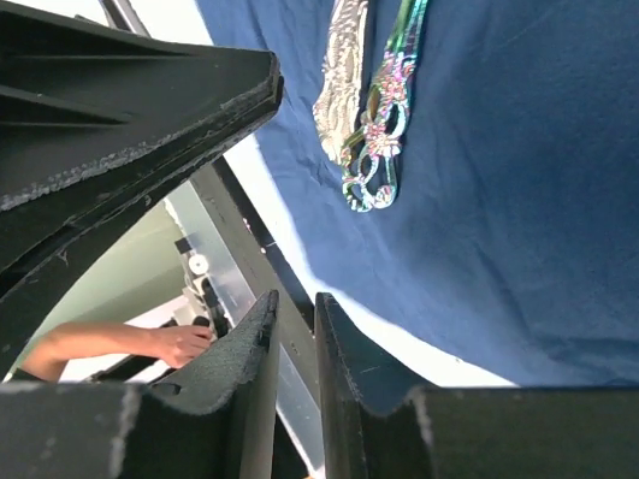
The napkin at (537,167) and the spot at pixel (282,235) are 221 millimetres apart.
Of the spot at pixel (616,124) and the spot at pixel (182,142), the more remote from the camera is the spot at pixel (182,142).
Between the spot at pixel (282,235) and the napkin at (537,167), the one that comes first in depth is the napkin at (537,167).
